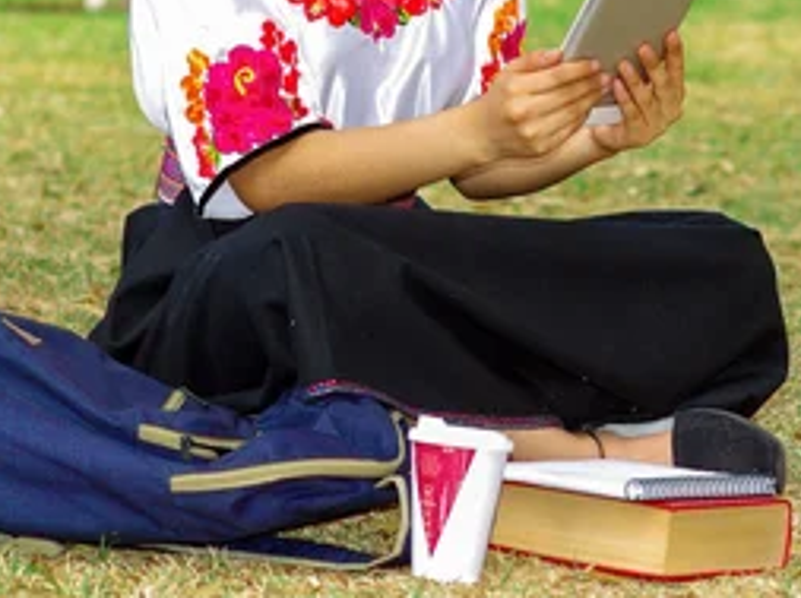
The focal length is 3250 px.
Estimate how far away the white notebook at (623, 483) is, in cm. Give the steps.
Edge pixels: (504, 467), (771, 496)
True span ≈ 36.8 cm
Apparent span = √((771 - 504)² + (496 - 467)²) = 269 px
Distance from the camera = focal length × true span / apparent span = 3250 × 36.8 / 269 = 444.6 cm
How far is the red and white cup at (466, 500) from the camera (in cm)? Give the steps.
Edge pixels: (464, 425), (428, 580)
True span ≈ 21.2 cm
Apparent span = √((464 - 428)² + (580 - 425)²) = 159 px
Distance from the camera = focal length × true span / apparent span = 3250 × 21.2 / 159 = 433.3 cm
